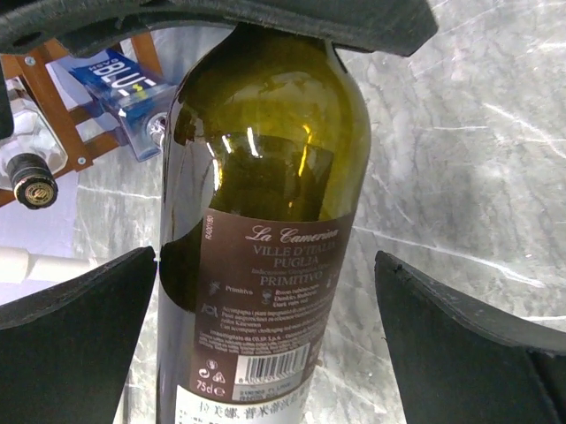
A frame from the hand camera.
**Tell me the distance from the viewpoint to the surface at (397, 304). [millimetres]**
approximately 121 millimetres

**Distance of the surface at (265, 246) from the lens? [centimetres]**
approximately 11.9 centimetres

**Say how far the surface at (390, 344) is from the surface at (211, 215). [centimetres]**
approximately 7.4 centimetres

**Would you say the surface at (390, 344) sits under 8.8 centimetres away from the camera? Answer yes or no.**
no

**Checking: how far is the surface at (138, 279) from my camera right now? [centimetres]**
approximately 13.2 centimetres

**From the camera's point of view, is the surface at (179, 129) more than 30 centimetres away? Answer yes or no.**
no

